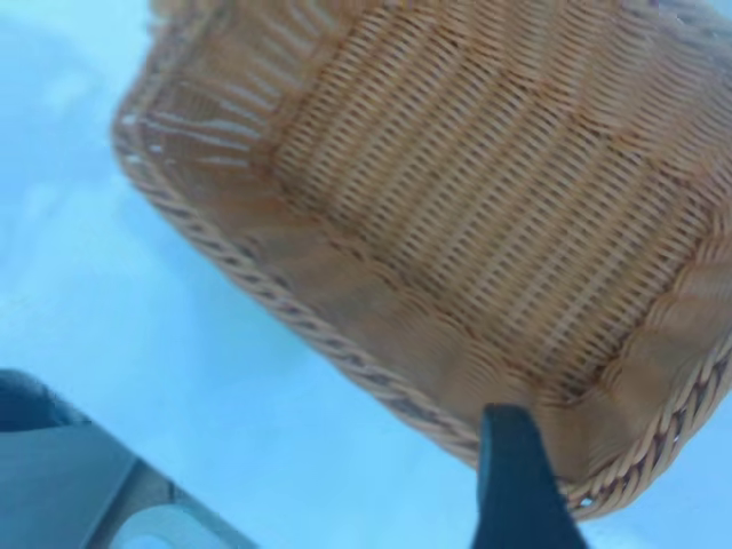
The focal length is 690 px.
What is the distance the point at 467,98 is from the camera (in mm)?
380

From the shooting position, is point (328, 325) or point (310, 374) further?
point (310, 374)

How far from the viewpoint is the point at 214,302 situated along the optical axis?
1.394ft

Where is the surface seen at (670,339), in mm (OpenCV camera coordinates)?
(136, 26, 308)

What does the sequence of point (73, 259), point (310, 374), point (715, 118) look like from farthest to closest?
point (73, 259), point (310, 374), point (715, 118)

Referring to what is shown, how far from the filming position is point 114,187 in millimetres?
453

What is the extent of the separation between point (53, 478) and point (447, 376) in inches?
38.28

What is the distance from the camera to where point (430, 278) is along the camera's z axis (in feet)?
1.234

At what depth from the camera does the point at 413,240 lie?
1.248ft

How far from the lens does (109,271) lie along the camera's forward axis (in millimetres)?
449

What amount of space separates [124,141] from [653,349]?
0.870 feet

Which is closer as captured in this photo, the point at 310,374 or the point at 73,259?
the point at 310,374

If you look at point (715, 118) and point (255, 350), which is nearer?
point (715, 118)

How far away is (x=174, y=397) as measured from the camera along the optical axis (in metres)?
0.427

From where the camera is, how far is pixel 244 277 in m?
0.322

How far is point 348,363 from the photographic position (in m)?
0.304

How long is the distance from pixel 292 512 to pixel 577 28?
0.965ft

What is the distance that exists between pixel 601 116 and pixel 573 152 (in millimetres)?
22

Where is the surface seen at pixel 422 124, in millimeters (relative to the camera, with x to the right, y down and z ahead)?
(34, -86, 385)

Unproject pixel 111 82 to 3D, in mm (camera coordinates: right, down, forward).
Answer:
(-163, -129, 460)

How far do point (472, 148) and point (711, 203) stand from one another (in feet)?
0.395

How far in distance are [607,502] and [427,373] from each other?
90mm

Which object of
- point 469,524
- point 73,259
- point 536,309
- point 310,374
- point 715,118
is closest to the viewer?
point 469,524
